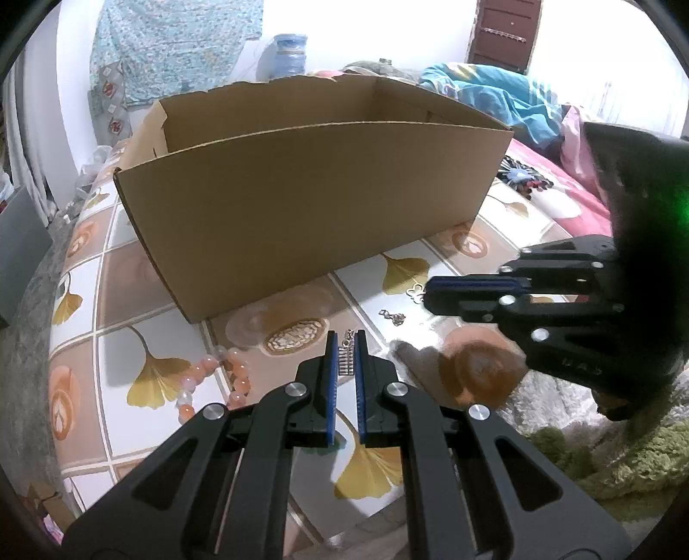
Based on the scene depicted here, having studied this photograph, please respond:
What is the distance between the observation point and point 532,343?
0.280 feet

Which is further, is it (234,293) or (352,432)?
(234,293)

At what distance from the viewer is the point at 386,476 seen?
0.357 feet

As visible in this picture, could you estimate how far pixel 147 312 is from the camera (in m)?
0.15

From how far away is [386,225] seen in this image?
0.623 ft

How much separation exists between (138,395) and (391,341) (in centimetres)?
16.8

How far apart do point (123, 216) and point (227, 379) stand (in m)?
0.24

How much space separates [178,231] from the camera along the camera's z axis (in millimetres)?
105

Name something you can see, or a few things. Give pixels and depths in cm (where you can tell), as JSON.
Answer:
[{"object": "table", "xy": [141, 319], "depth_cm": 14.7}, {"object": "silver chain", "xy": [393, 317]}, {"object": "brown cardboard box", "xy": [310, 206], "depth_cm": 13.8}, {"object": "green fluffy rug", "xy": [602, 456]}, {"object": "pink bead bracelet", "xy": [212, 379]}]

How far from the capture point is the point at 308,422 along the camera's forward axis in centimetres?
6.8

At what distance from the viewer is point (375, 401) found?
7.6cm

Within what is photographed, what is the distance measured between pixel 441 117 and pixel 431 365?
262 millimetres

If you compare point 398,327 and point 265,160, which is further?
point 398,327

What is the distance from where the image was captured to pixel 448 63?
702mm

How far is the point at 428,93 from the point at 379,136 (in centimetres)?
20.7

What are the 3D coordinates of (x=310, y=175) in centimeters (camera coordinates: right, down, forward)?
(-1.8, -4.8, 12.2)

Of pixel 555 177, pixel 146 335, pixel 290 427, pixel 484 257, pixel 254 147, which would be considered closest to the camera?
pixel 290 427

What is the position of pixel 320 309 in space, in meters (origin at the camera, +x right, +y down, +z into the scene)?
(-0.018, 0.024, 0.175)
